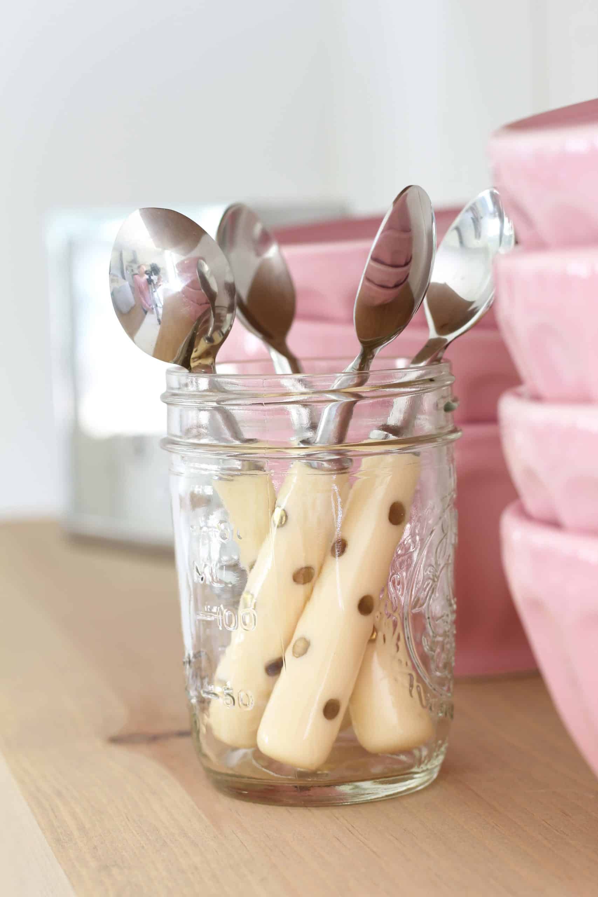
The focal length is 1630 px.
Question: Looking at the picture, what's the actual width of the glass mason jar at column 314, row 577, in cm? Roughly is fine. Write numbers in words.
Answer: Six centimetres

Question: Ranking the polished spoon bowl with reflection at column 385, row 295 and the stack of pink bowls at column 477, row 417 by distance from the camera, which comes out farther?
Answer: The stack of pink bowls

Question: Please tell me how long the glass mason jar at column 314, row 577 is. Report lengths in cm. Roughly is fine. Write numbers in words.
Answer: Ten centimetres

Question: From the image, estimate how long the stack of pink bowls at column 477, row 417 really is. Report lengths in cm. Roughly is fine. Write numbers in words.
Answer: Fourteen centimetres

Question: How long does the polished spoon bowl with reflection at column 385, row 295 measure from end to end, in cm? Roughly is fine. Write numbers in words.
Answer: Six centimetres

